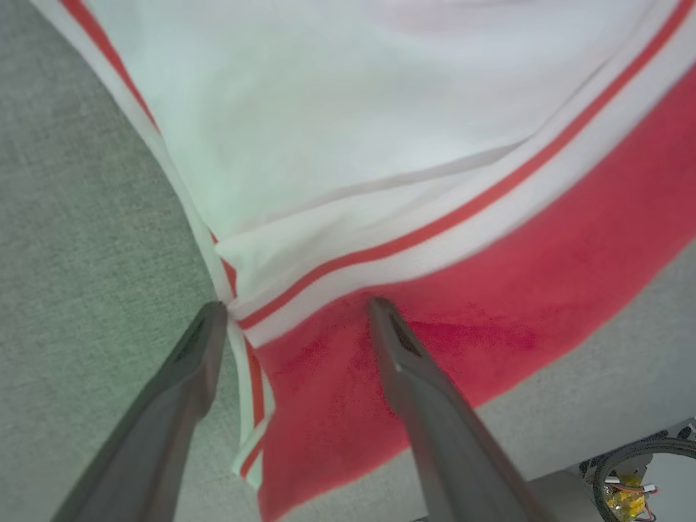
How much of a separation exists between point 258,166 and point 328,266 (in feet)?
0.12

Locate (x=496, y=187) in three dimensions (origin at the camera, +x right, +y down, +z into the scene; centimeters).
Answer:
(4.4, -2.2, 11.2)

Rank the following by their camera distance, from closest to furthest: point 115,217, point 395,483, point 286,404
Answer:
point 115,217 < point 286,404 < point 395,483

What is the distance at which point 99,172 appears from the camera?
0.09 m

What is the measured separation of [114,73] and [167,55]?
0.047ft

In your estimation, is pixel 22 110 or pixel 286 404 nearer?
pixel 22 110

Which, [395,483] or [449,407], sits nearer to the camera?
[449,407]

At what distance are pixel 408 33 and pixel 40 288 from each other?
120 millimetres

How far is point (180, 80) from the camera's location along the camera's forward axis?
8.4 cm

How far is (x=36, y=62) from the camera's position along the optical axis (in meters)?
0.08

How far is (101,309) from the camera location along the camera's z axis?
0.317 ft

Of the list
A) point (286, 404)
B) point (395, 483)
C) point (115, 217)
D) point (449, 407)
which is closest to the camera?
point (449, 407)

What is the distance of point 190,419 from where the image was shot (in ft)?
0.23

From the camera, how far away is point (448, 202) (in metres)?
0.11

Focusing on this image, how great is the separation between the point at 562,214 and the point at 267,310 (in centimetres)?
9.5

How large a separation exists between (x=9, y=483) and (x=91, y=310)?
8.1 centimetres

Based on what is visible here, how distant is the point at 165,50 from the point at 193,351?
7.2 centimetres

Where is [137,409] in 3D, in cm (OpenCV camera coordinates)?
(-4.0, 2.9, 6.3)

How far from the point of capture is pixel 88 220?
89 mm

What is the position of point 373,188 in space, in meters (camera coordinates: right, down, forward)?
(0.007, -0.020, 0.102)

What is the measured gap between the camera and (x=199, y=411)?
0.07m

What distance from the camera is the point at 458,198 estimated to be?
0.359 feet

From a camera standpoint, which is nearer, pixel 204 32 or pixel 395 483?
pixel 204 32
